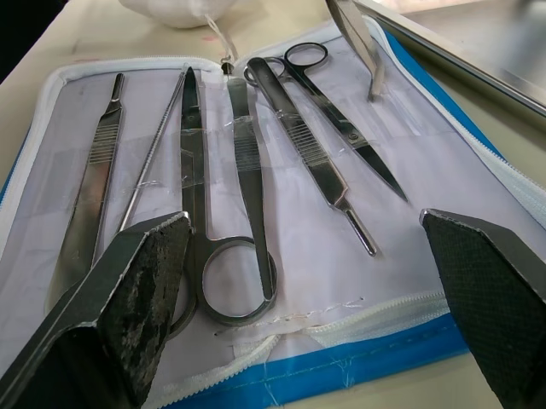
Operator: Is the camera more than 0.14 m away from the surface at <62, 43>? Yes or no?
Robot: Yes
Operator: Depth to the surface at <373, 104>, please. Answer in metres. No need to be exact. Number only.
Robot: 0.15
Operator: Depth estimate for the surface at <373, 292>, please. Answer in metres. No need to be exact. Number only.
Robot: 0.09
